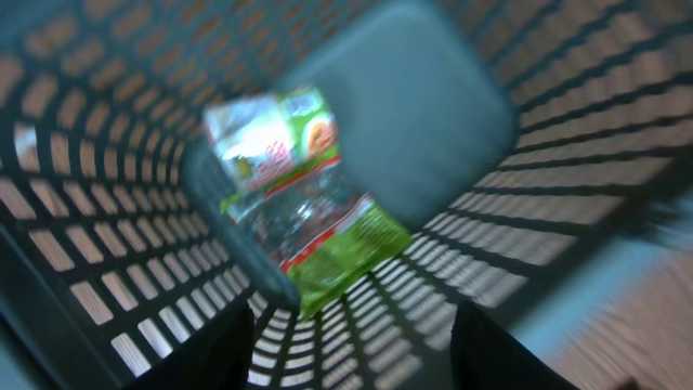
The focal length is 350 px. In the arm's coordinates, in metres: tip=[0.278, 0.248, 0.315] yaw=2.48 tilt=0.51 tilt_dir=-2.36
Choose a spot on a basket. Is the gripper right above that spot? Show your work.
Basket: pixel (511, 102)
Spot straight below the gripper: (327, 241)
Gap right in the image ≈ 0.206 m
Gap up in the image ≈ 0.158 m
Image right, in the arm's axes = (cos(yaw), sin(yaw)) = (cos(2.48), sin(2.48)) = (-0.789, 0.614)
Image up, in the arm's axes = (-sin(yaw), cos(yaw)) = (-0.614, -0.789)
Move = gap right · image right + gap up · image up = 0.206 · (-0.789, 0.614) + 0.158 · (-0.614, -0.789) = (-0.260, 0.002) m
Goal = tip + move = (0.278, 0.248) + (-0.260, 0.002) = (0.018, 0.250) m
Distance to move = √((-0.260)² + 0.002²) = 0.260 m
Lined up (within 0.02 m)? 0.260 ≥ 0.02, so no
